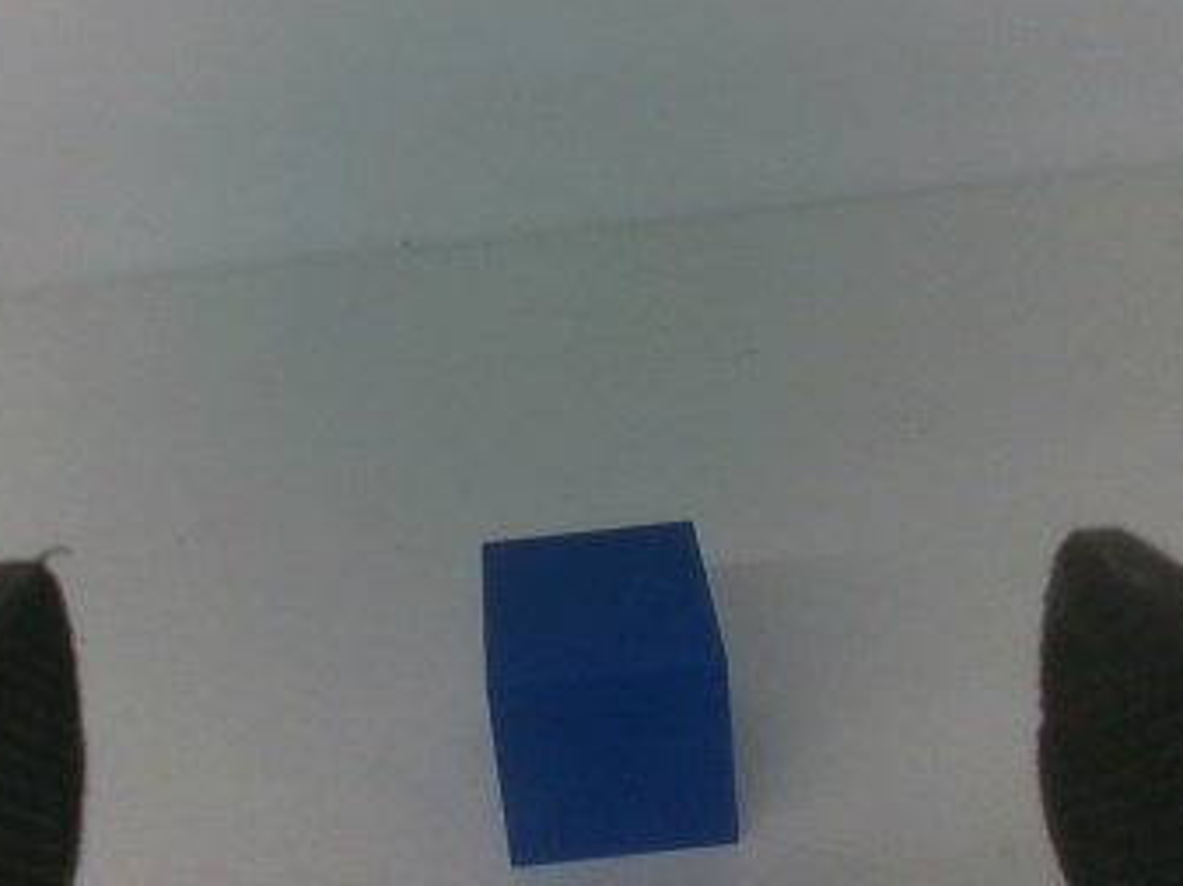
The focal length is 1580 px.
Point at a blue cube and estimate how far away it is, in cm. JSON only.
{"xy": [603, 646], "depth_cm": 32.5}
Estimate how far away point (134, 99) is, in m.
0.623
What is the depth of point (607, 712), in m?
0.322
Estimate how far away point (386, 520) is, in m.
0.475
